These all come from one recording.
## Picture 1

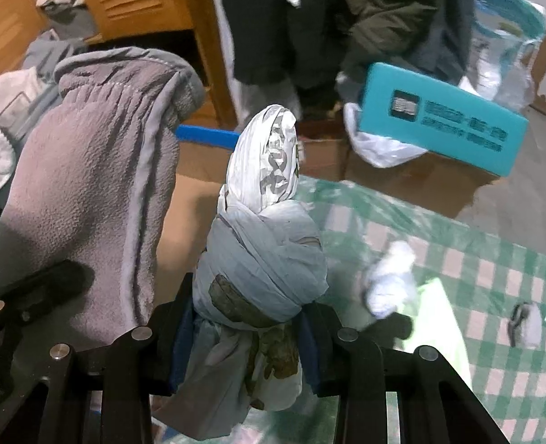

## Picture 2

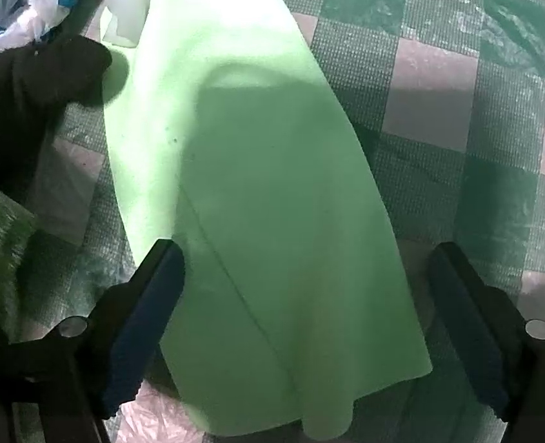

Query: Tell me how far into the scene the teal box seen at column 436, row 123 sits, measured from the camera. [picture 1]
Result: That's 16.4 inches.
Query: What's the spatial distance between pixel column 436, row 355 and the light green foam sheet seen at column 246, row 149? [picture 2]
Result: Close to 3.6 inches.
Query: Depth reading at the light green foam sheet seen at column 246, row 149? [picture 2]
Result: 4.9 inches from the camera.
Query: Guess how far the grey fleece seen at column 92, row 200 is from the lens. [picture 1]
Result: About 4.2 inches.
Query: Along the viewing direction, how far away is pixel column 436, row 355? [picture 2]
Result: Maybe 4.6 inches.
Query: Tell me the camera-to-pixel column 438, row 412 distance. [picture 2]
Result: Roughly 4.5 inches from the viewpoint.
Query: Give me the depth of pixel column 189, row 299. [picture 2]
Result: I'd say 4.9 inches.
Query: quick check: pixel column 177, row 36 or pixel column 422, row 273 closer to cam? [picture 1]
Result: Pixel column 422, row 273 is closer.
